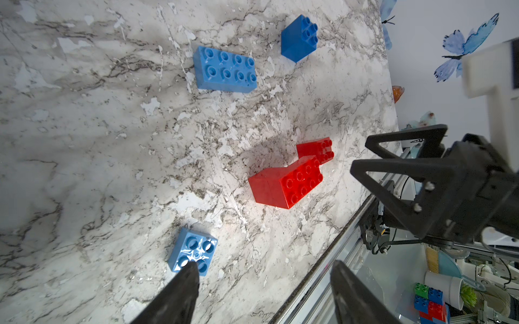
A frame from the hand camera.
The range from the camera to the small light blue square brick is 6.6 inches.
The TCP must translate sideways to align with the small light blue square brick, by 2.5 inches left.
